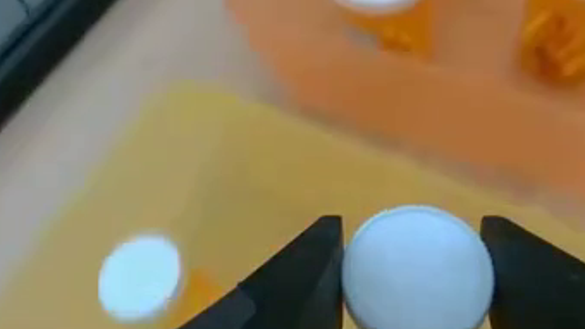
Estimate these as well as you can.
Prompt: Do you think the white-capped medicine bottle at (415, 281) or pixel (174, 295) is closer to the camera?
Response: the white-capped medicine bottle at (415, 281)

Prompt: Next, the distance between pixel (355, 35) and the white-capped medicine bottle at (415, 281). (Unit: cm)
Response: 15.4 cm

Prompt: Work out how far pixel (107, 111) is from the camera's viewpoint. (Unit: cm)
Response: 29.4 cm

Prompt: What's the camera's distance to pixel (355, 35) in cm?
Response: 22.7 cm

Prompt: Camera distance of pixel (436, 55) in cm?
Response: 26.7 cm

